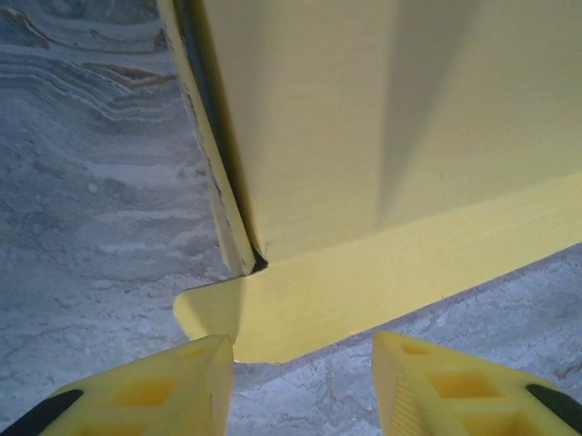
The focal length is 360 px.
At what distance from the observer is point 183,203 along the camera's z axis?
122 mm

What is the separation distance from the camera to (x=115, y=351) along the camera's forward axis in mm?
112

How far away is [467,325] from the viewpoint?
0.167m

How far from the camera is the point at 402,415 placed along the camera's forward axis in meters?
0.068

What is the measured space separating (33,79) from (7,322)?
0.238 feet

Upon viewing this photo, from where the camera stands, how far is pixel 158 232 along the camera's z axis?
119 mm

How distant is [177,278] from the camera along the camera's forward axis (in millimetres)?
120

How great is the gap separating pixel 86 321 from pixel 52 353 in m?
0.013

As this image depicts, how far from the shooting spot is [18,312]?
103mm

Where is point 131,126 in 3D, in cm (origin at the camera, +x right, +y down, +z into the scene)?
(-5.4, -3.0, 11.7)

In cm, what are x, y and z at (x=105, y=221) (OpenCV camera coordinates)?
(-6.1, 0.1, 11.3)

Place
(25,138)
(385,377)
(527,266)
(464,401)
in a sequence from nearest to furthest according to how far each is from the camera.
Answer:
(464,401) → (385,377) → (25,138) → (527,266)

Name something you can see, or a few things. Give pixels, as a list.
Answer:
- box [364, 136]

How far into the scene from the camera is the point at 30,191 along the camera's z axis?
0.106 meters

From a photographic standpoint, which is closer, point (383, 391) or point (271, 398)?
point (383, 391)

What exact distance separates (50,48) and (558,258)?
0.248 meters

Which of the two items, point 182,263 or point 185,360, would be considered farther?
point 182,263

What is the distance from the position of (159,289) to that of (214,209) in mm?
32
